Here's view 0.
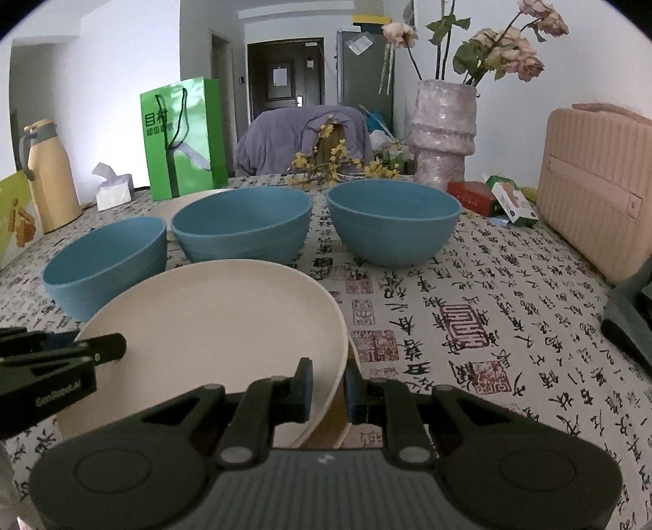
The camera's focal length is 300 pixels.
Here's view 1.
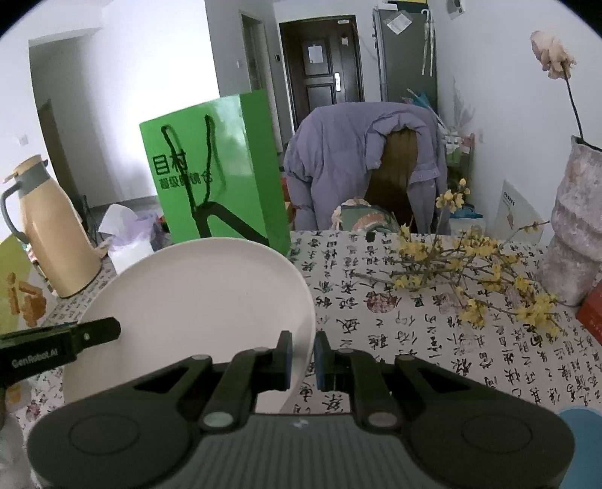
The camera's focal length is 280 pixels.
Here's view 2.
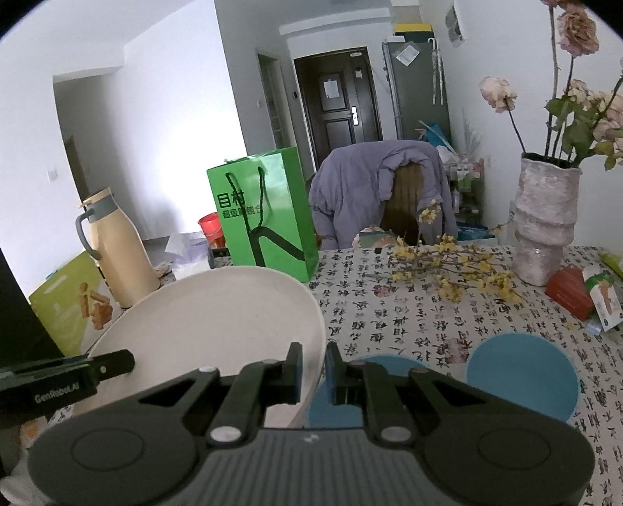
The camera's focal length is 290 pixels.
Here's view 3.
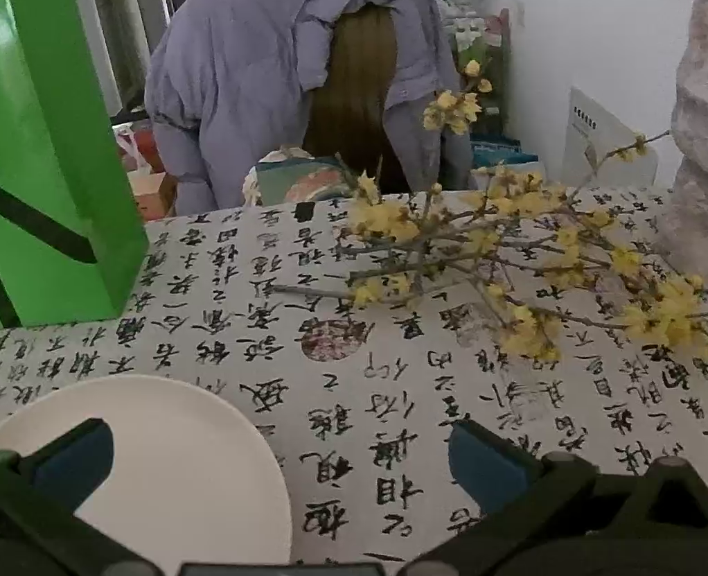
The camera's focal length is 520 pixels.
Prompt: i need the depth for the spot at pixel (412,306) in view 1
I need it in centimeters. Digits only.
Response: 36.4

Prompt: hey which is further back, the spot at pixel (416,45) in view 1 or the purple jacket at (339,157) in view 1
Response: spot at pixel (416,45) in view 1

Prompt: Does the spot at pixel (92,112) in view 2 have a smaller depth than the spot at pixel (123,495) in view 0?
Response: Nope

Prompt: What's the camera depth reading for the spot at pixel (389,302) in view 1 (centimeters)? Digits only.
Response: 37.6

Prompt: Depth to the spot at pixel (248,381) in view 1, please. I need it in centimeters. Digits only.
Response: 7.4

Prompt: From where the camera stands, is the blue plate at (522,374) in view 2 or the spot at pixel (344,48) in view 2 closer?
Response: blue plate at (522,374) in view 2

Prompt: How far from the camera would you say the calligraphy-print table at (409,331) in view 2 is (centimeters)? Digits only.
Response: 45.4

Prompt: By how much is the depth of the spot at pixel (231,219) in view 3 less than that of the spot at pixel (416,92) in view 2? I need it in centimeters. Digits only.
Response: 191.0

